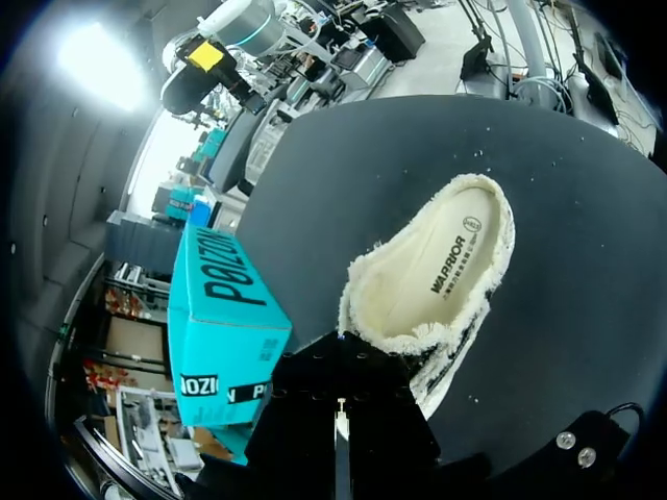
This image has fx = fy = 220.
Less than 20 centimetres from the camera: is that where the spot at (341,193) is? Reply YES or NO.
NO.
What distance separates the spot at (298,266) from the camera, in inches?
It's roughly 13.6 inches from the lens.
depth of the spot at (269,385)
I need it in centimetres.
Estimated at 33.0 centimetres.
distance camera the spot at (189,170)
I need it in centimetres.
Roughly 365.2 centimetres from the viewpoint.
